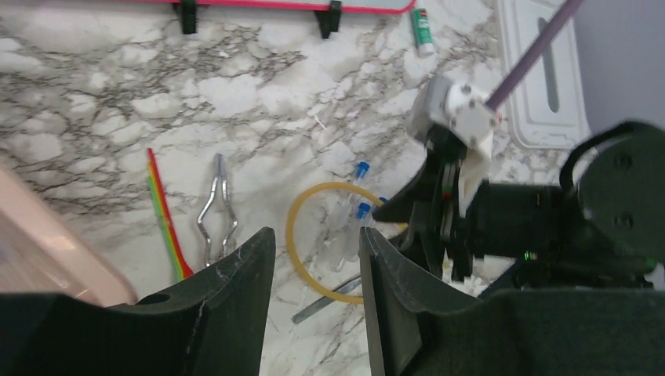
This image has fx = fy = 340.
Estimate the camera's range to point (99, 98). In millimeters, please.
I'd say 284 mm.
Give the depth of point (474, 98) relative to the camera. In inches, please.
Estimated at 7.8 in.
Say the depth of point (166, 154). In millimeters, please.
Roughly 305 mm.
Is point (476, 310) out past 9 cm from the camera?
no
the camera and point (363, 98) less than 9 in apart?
no
